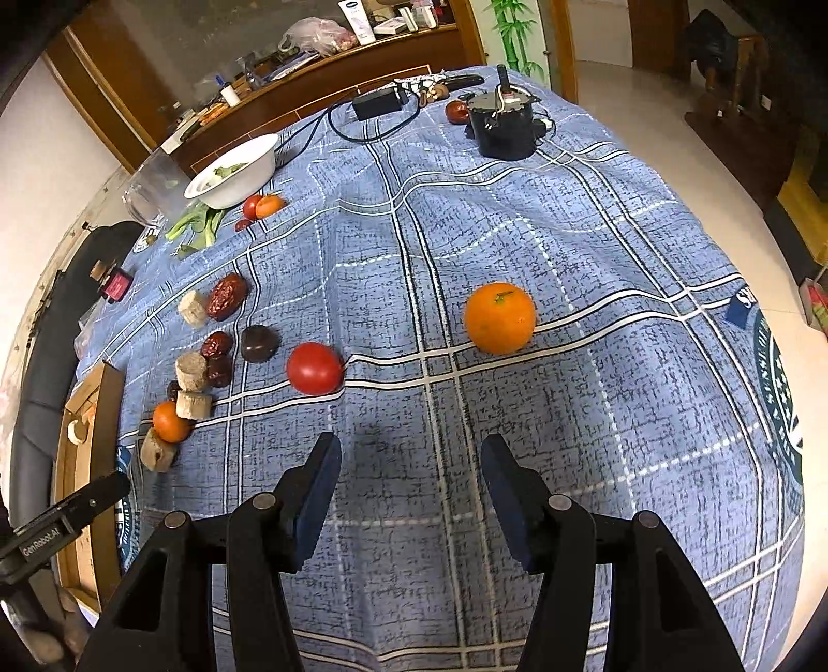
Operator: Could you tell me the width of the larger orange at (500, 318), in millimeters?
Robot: 36 mm.
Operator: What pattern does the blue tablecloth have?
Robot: White crossing stripes and fine dark dashes
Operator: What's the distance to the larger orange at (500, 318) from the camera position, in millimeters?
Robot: 140 mm.
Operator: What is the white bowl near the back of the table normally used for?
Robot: Holding food
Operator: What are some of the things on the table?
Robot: There is an orange, a red tomato, some wrinkled dark red dates, a white bowl, green leaves and a clear pitcher.
